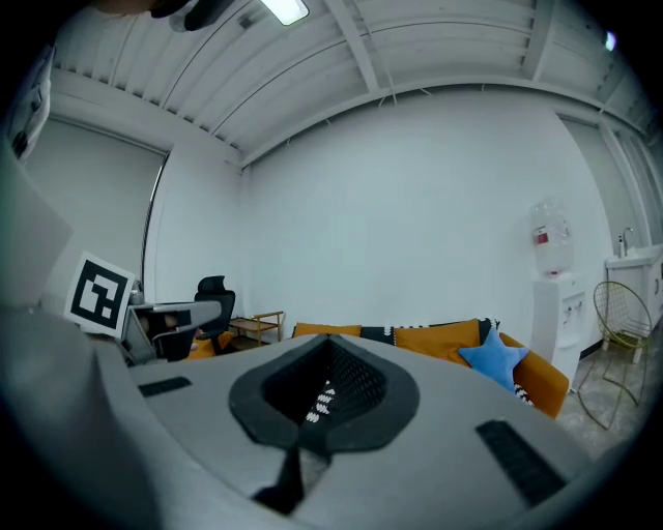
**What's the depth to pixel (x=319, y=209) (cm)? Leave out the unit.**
139.2

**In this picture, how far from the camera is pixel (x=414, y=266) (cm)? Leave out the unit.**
102.4

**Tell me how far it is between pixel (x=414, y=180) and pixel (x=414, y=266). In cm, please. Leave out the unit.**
66.2

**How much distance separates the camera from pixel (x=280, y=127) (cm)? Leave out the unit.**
152.6

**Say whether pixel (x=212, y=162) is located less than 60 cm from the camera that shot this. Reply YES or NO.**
NO

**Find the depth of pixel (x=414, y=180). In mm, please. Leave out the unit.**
1044

